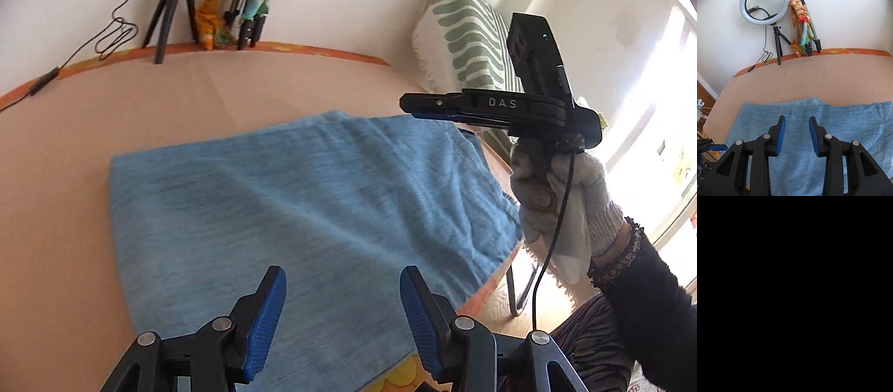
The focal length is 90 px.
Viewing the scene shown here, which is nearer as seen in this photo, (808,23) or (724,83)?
(808,23)

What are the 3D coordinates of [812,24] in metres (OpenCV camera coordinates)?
(0.081, -0.335, 0.326)

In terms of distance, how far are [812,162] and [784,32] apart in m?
0.546

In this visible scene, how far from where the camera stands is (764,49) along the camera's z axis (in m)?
0.522

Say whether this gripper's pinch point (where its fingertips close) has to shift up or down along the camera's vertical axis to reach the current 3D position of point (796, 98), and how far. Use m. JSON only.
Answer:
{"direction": "up", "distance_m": 0.032}

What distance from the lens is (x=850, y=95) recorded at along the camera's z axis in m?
0.229

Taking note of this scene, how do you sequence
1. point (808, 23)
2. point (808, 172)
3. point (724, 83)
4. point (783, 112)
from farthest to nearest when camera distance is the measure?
point (724, 83) → point (808, 23) → point (783, 112) → point (808, 172)

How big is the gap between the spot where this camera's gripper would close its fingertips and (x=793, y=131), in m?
0.084

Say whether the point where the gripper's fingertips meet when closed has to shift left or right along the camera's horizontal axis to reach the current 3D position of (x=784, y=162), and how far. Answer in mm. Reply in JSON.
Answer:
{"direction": "left", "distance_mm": 26}

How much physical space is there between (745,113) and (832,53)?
18.35 inches

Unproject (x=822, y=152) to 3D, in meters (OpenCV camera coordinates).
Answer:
(0.023, 0.046, 0.066)

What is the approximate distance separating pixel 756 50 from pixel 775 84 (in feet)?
1.219

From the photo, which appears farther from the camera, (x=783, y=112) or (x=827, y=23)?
(x=827, y=23)

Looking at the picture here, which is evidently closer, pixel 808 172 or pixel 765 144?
pixel 765 144

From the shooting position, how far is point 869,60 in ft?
0.953

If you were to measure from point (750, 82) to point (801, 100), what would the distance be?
1.081 ft

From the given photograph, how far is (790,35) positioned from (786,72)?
0.220 meters

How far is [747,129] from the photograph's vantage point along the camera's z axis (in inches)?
9.44

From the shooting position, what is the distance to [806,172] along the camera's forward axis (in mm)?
133

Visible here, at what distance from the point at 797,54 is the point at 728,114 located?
0.447m

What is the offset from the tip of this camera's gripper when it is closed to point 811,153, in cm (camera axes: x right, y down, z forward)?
(2.8, 7.7, 2.7)

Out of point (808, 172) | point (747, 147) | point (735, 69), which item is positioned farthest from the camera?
point (735, 69)

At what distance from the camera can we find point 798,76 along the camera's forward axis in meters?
0.354

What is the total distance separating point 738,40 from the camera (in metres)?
0.478

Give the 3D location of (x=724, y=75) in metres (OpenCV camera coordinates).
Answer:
(-0.783, -0.244, 0.799)

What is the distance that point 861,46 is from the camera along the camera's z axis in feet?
1.184

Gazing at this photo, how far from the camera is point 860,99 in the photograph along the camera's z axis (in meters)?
0.210
